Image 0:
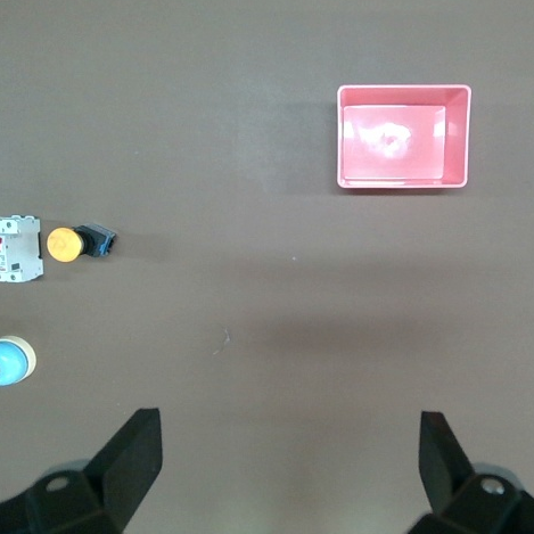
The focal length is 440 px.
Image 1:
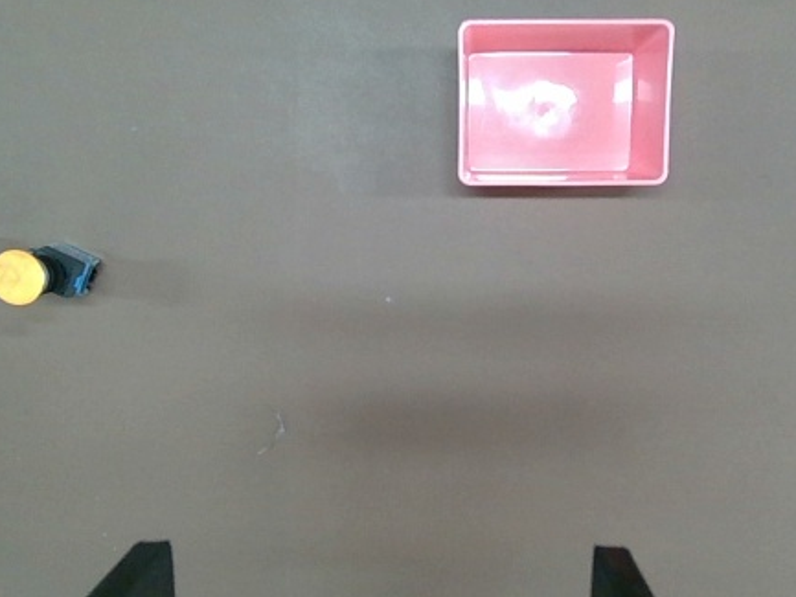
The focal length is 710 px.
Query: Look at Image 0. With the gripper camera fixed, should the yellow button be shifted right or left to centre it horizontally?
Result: right
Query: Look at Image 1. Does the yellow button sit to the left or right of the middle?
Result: left
